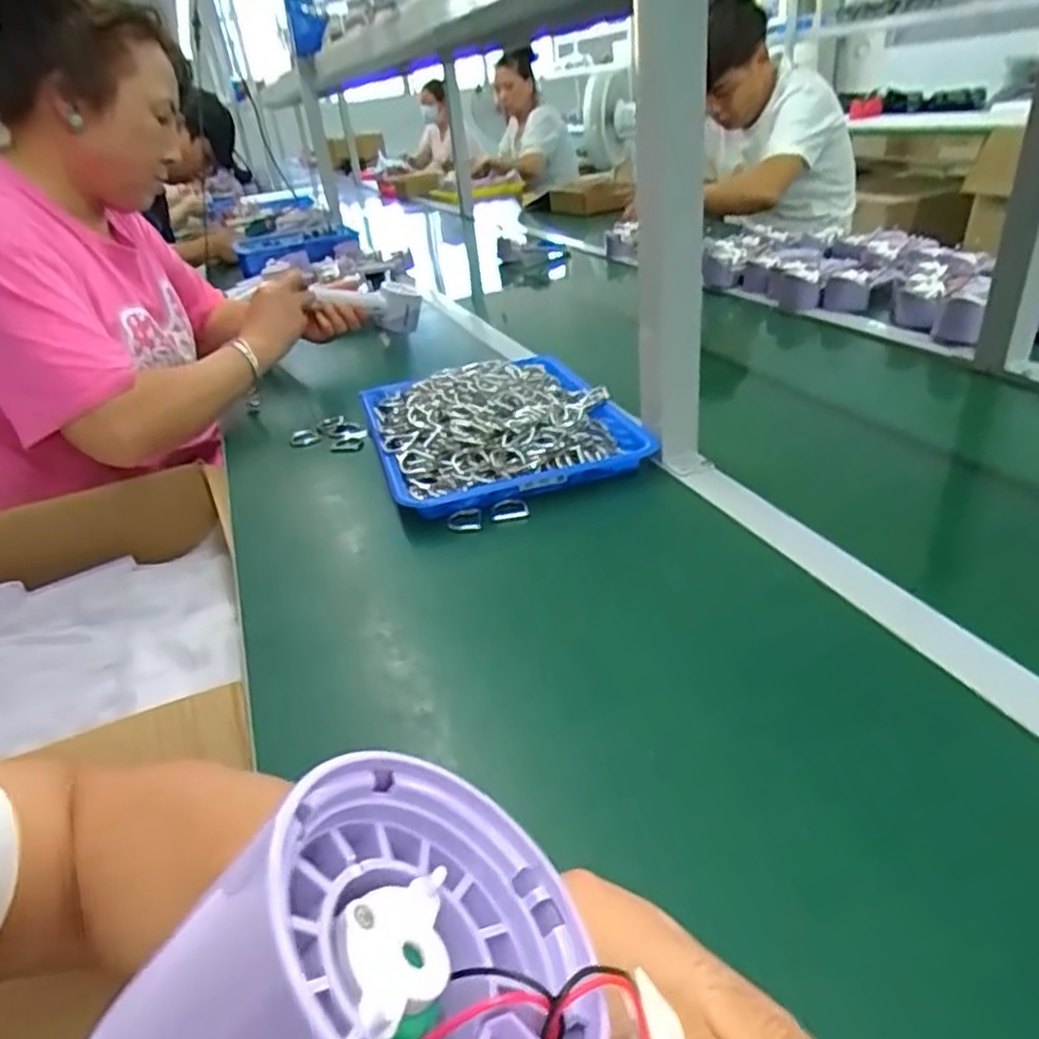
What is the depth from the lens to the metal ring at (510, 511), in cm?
65.1
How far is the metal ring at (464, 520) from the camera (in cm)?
64.5
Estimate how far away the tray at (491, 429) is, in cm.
78.7
